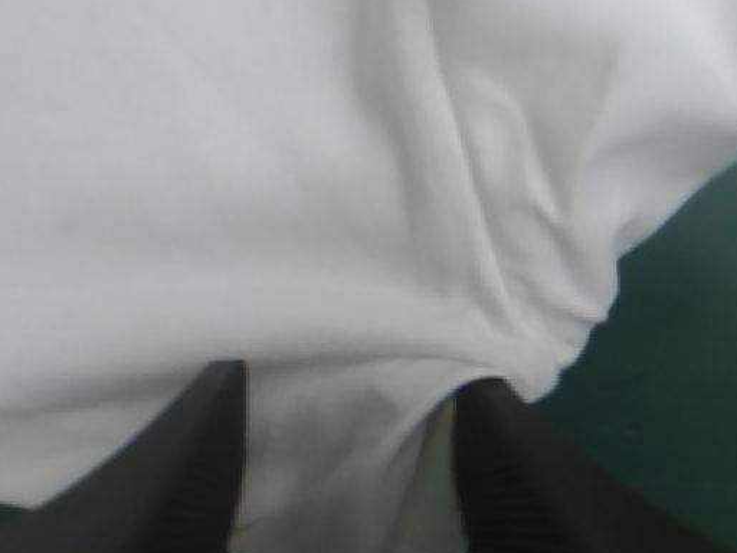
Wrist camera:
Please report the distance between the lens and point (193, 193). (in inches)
Point (193, 193) sits about 5.4 inches away.

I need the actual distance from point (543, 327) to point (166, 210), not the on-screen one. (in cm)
Straight line: 7.7 centimetres.

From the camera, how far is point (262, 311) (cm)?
14.3 centimetres, roughly.

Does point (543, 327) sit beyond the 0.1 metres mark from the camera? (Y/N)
Y.

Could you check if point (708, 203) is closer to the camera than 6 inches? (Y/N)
Y.

